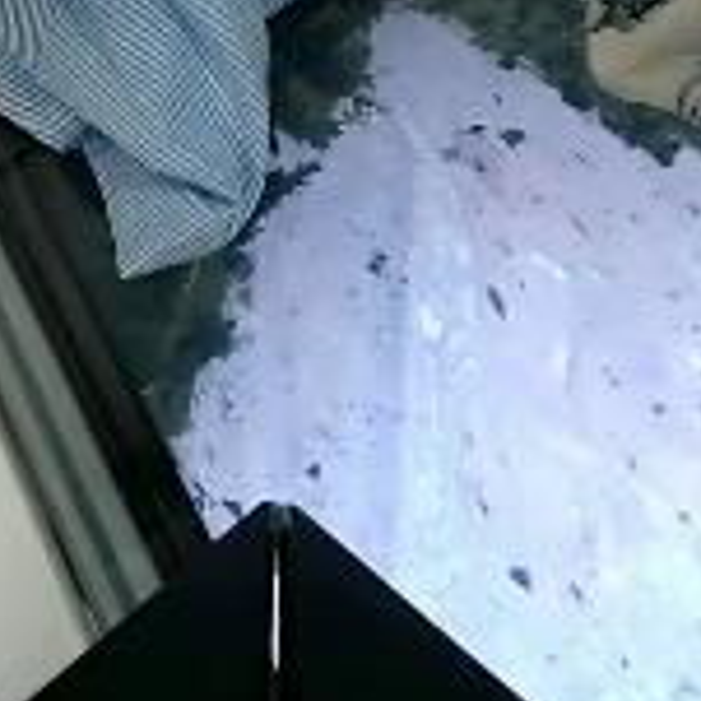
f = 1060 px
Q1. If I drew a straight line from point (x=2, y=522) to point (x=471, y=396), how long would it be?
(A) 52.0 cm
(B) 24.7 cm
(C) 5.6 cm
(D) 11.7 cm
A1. (B) 24.7 cm

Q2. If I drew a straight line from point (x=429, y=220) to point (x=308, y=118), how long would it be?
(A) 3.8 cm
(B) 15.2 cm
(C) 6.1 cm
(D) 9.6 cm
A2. (D) 9.6 cm

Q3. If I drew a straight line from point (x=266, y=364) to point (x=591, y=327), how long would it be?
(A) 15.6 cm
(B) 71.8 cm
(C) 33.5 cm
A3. (A) 15.6 cm

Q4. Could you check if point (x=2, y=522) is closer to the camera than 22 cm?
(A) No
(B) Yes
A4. (A) No

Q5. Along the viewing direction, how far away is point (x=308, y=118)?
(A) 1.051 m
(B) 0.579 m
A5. (B) 0.579 m

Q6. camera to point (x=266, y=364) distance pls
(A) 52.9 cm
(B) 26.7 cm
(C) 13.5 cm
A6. (A) 52.9 cm

